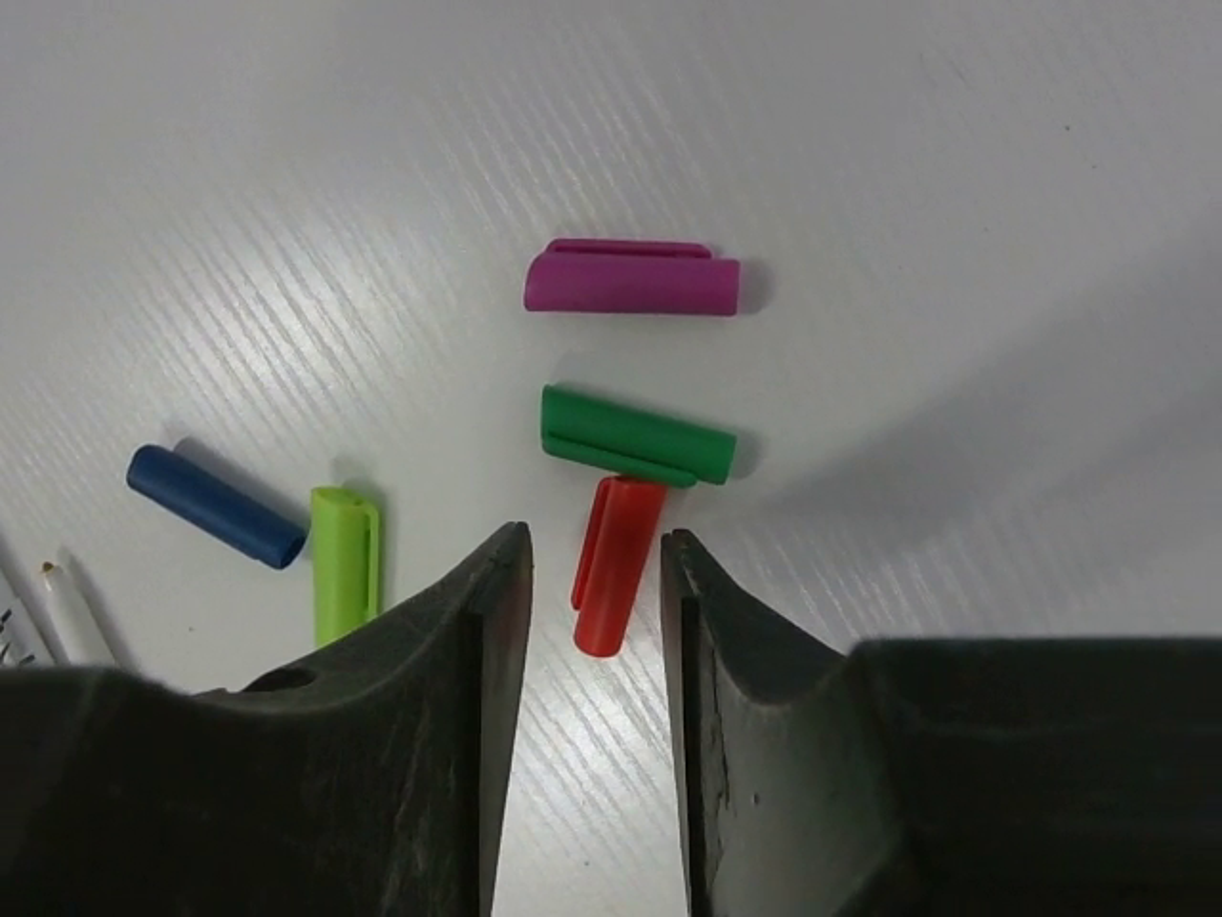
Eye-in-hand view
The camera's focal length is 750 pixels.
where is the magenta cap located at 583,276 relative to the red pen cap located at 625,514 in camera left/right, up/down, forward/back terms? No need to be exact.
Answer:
left: 0.01 m, up: 0.05 m, back: 0.01 m
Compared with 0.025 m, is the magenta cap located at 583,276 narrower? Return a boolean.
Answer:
true
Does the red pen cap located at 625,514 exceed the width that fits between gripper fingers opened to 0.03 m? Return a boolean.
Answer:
false
